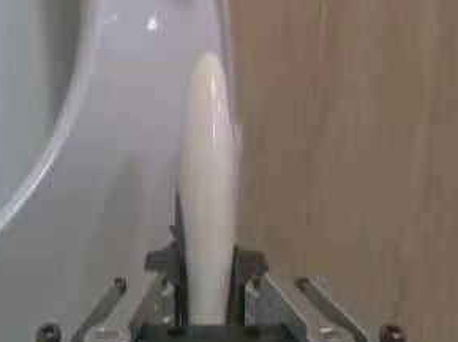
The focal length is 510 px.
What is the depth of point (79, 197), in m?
0.220
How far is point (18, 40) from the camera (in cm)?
25.3
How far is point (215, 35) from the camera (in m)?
0.288
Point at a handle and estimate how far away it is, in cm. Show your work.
Location: (207, 178)
Endpoints: (179, 189), (237, 189)
Apparent size = 237 - 179 = 58 px
Real size ≈ 2.0 cm
Distance = focal length * real size / apparent size = 510 * 2.0 / 58 = 17.6 cm
